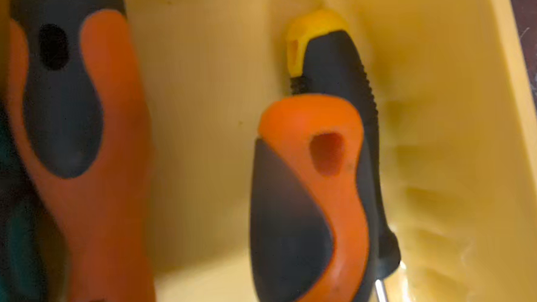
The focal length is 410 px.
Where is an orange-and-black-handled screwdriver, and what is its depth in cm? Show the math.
Location: (314, 215)
Endpoints: (255, 287), (372, 287)
Span in the image = 372 − 255 = 117 px
Actual span ≈ 2.1 cm
Distance = focal length × actual span / span in the image = 410 × 2.1 / 117 = 7.4 cm
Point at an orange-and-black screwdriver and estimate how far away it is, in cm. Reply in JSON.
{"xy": [79, 117], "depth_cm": 9.7}
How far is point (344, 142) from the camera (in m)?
0.073
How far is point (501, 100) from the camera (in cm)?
10.4
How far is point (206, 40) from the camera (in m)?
0.138
